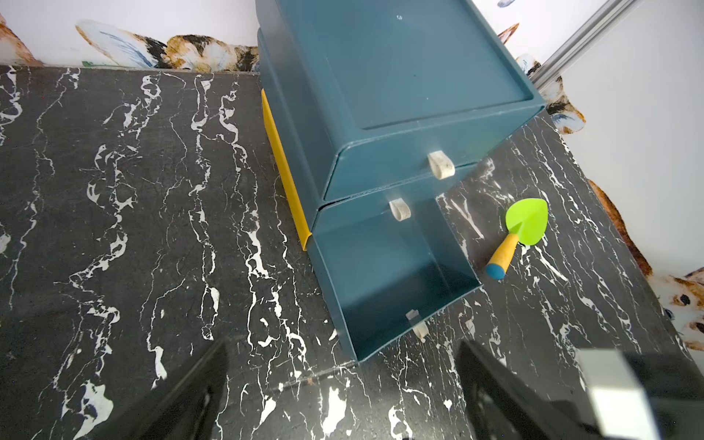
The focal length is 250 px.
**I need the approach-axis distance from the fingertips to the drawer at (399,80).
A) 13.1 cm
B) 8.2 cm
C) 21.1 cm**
A

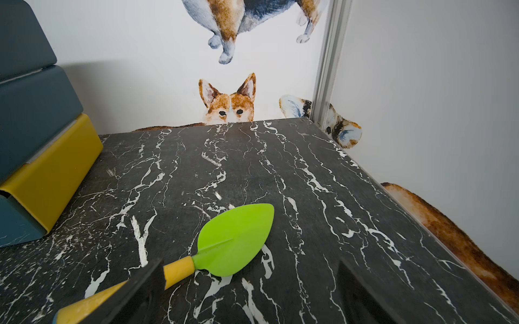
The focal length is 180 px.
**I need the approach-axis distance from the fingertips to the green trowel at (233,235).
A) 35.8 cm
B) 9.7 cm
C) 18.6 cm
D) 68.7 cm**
B

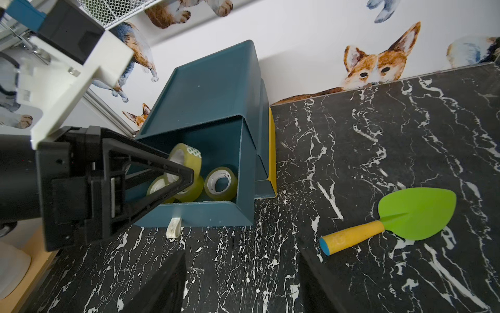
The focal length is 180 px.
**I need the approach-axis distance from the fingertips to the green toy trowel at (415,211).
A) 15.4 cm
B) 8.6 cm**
A

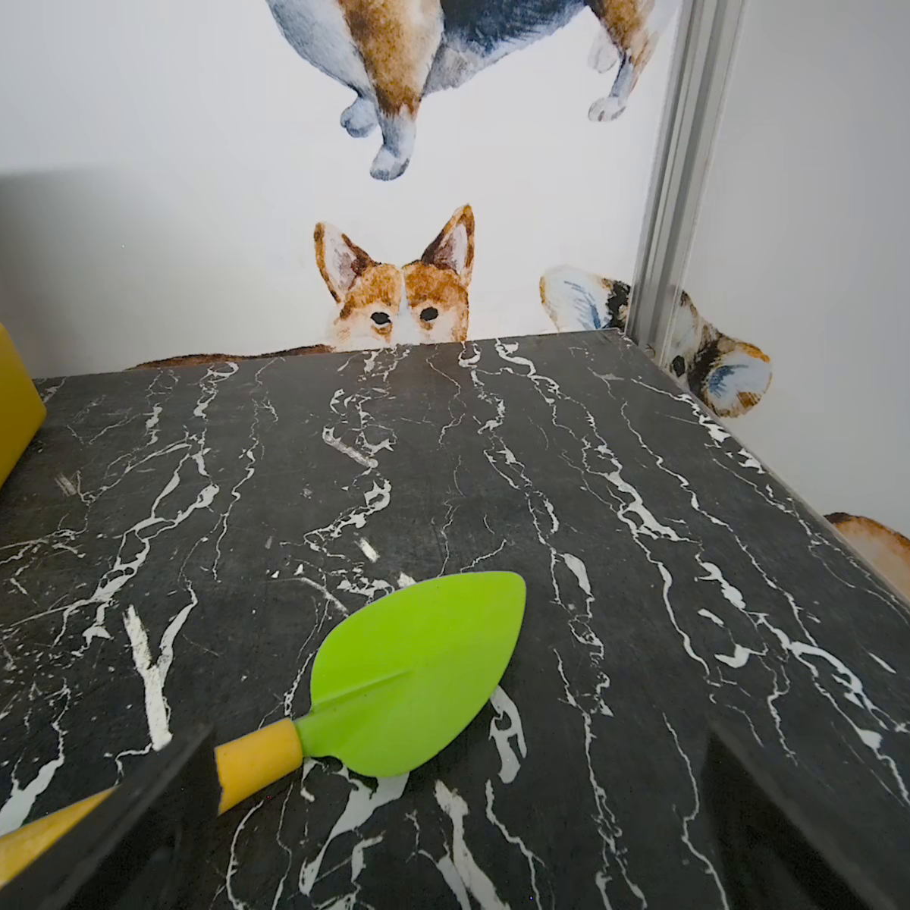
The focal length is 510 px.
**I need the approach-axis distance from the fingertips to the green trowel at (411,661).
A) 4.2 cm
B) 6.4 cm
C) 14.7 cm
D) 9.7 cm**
D

